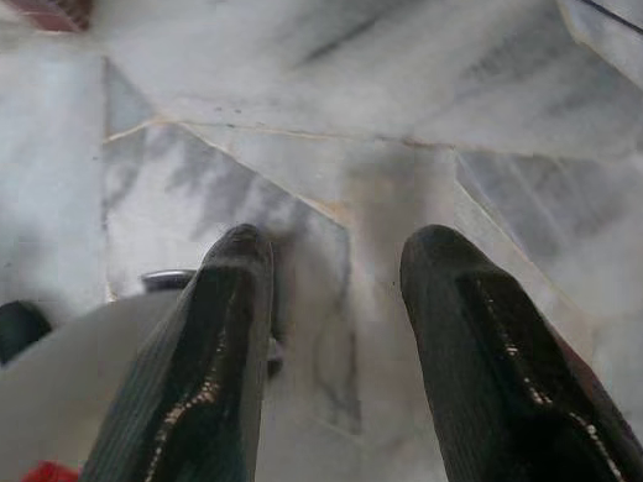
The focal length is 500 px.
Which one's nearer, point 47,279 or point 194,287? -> That's point 194,287.
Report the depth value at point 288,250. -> 658 millimetres from the camera.
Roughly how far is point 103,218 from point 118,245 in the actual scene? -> approx 41 millimetres
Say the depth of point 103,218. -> About 637 millimetres.
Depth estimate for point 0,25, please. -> Looks like 622 millimetres.
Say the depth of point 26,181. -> That's 630 millimetres.
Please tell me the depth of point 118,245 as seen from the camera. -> About 639 millimetres.
